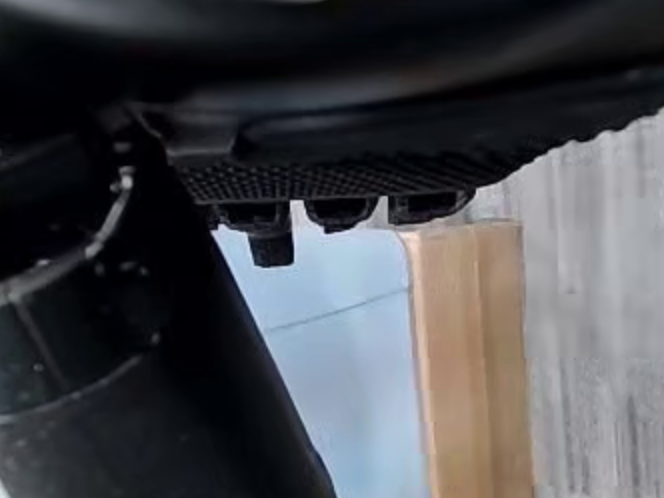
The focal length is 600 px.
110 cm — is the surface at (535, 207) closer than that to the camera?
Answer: yes
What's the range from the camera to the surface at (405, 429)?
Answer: Roughly 71.6 cm from the viewpoint.
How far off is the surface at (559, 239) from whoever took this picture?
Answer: I'd estimate 76.9 cm.
